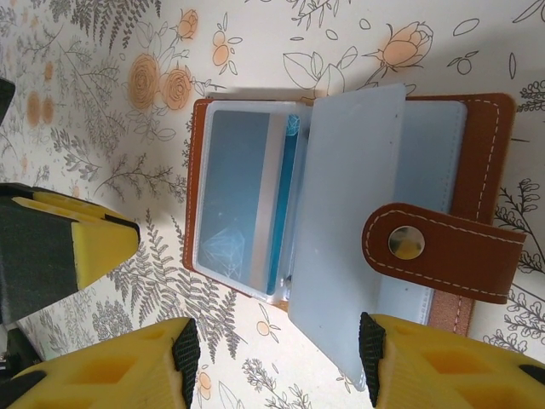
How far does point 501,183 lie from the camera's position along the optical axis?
114 mm

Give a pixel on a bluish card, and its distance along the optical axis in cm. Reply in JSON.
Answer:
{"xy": [232, 193], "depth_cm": 17.1}

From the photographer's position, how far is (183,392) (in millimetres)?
80

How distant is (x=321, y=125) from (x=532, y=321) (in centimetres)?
10.0

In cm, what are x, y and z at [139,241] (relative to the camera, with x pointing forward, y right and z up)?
(19.7, -8.1, -2.2)

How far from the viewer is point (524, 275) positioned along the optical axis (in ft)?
0.37

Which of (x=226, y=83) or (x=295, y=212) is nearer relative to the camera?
(x=295, y=212)

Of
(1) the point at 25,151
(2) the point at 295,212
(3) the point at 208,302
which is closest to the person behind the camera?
(2) the point at 295,212

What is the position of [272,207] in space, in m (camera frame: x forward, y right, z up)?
(0.156, -0.001, -0.002)

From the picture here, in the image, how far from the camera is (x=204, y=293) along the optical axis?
209 millimetres

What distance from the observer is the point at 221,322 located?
7.90 inches

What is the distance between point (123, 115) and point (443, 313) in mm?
251

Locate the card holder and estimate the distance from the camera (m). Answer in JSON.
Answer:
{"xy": [480, 169], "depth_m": 0.104}

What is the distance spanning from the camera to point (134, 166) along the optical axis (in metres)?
0.25

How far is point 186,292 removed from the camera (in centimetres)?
21.9

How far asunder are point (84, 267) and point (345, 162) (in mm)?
137

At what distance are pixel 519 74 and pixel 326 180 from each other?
0.240 ft

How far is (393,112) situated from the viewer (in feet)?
0.33

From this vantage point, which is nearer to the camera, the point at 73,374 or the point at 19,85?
the point at 73,374
